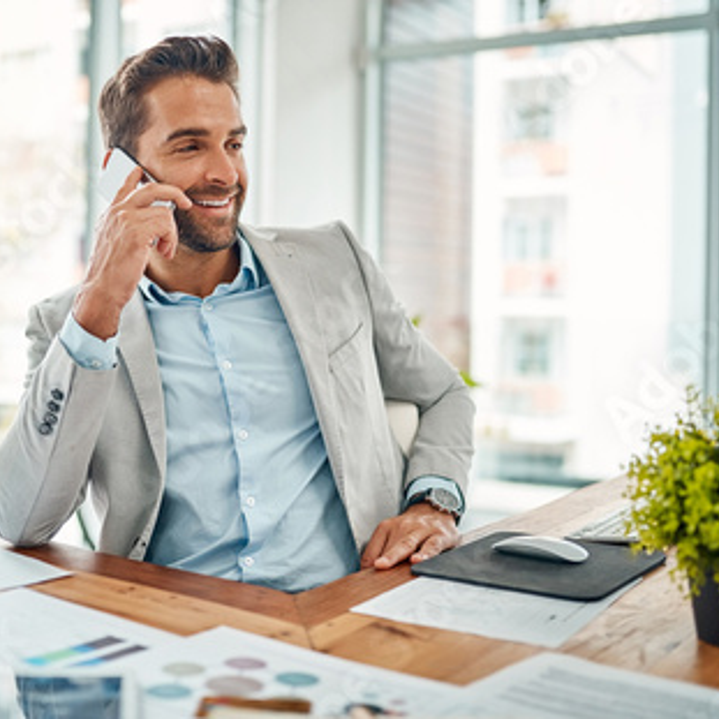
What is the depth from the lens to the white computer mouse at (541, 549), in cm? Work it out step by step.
Edges: (494, 543), (589, 557)
True span parallel to the image plane: about 13.1 cm
Apparent span = sqrt((589 - 494)^2 + (557 - 543)^2) = 96 px
Focal length: about 950 px
Distance = focal length * true span / apparent span = 950 * 13.1 / 96 = 129.6 cm
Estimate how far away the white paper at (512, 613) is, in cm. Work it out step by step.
Edges: (350, 610), (599, 615)
True span parallel to the image plane: about 28.8 cm
Apparent span = sqrt((599 - 350)^2 + (615 - 610)^2) = 249 px
Distance = focal length * true span / apparent span = 950 * 28.8 / 249 = 109.9 cm
